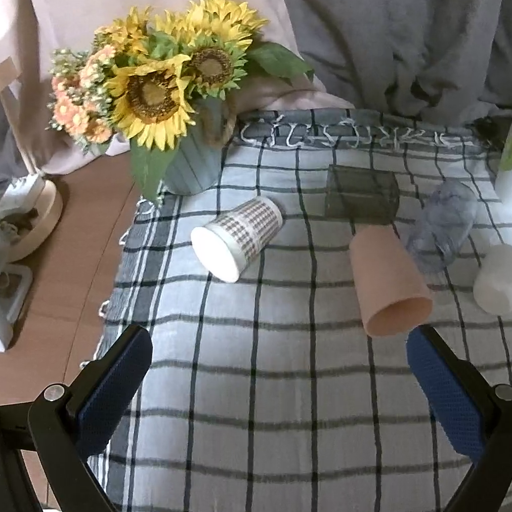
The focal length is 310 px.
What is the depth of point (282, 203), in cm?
43.7
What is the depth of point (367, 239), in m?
0.33
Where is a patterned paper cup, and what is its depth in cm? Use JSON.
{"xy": [227, 243], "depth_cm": 31.8}
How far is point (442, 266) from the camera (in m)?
0.36
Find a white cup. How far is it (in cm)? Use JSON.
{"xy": [500, 284], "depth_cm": 28.0}
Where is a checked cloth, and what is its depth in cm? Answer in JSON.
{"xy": [275, 428], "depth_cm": 25.6}
